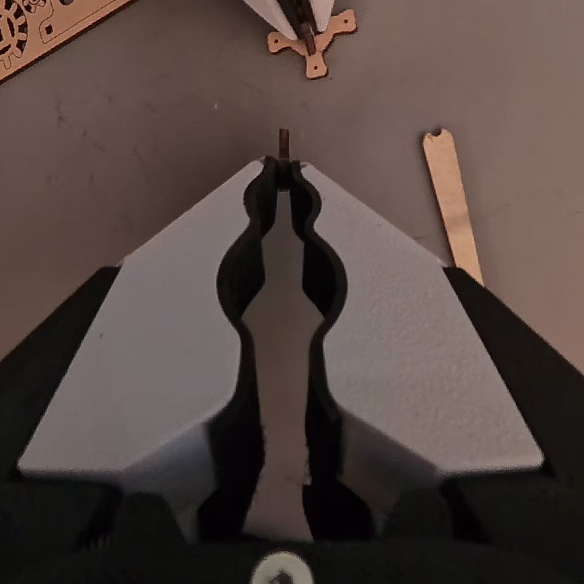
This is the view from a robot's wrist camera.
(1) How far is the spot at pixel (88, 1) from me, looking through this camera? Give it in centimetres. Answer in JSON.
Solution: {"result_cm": 18.9}
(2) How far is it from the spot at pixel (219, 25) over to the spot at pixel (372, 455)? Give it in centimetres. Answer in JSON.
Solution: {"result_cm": 15.7}
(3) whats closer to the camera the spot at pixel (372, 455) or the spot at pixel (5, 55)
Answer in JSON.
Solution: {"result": "spot at pixel (372, 455)"}
